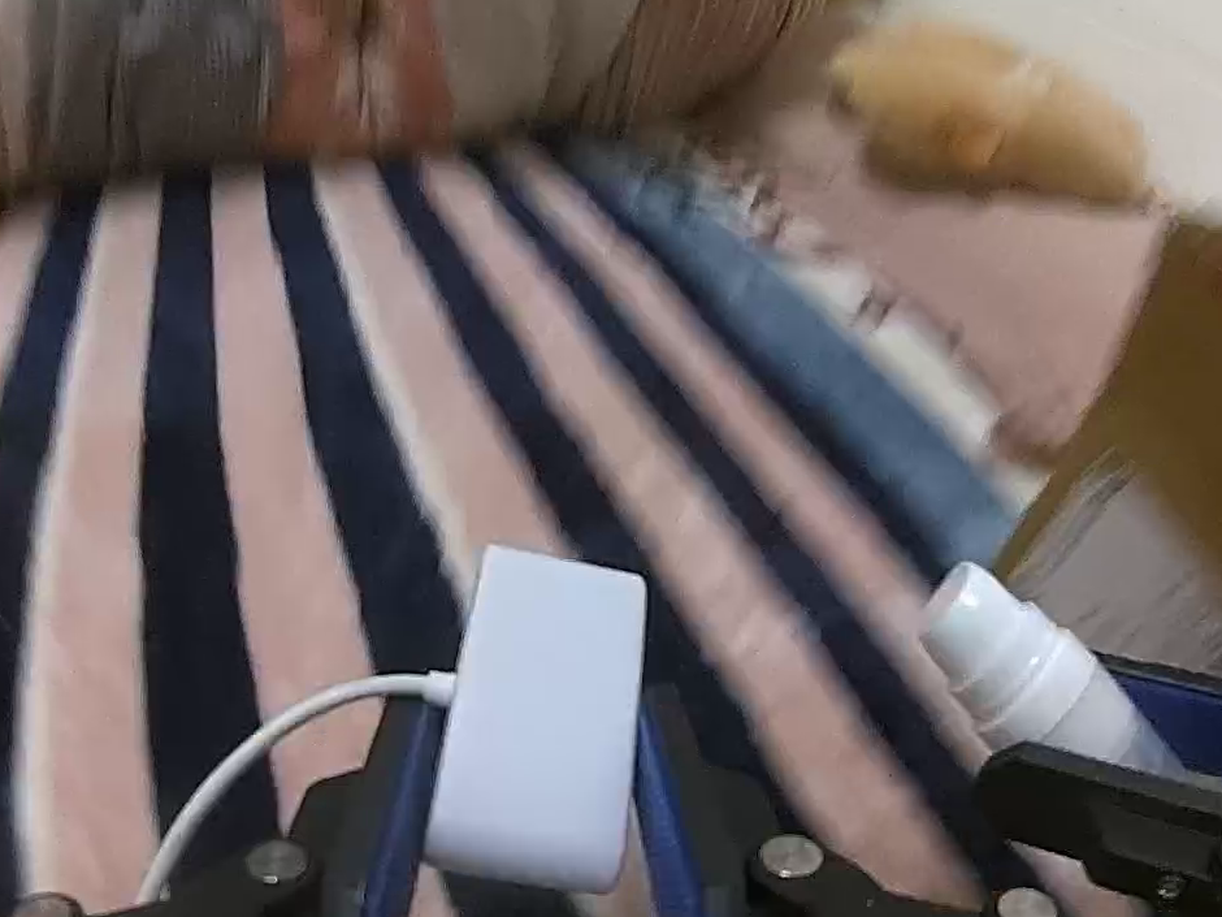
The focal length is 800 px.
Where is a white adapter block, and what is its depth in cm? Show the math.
Position in the image: (537, 751)
Opposite edges: (450, 704), (634, 736)
Size in the image = sqrt((634 - 450)^2 + (736 - 704)^2) = 187 px
Actual size: about 2.7 cm
Depth = focal length * actual size / size in the image = 800 * 2.7 / 187 = 11.6 cm
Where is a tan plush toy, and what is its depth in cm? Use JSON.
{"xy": [963, 111], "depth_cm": 41.1}
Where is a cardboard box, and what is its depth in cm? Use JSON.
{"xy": [1195, 463], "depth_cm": 16.5}
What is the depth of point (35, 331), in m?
0.321
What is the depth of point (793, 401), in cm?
35.9
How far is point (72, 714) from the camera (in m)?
0.190
